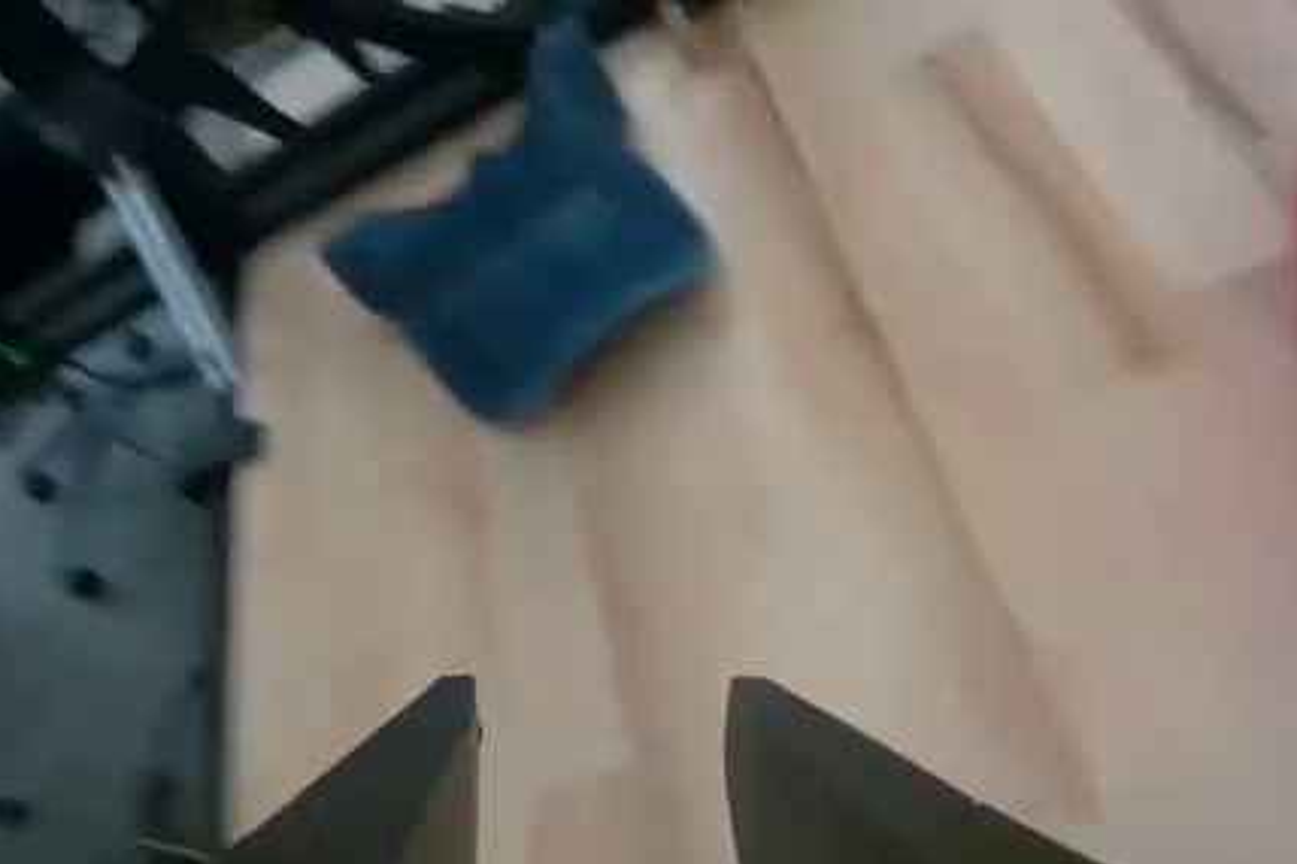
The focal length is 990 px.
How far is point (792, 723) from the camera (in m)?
0.091
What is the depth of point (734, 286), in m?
0.443
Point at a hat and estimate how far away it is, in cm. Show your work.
Pixel: (525, 259)
Edges: (420, 349), (630, 139)
Size in pixels = √((630 - 420)² + (349 - 139)²) = 297 px
Physical size ≈ 14.5 cm
Distance from the camera = focal length × physical size / size in pixels = 990 × 14.5 / 297 = 48.3 cm
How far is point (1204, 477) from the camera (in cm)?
31.4
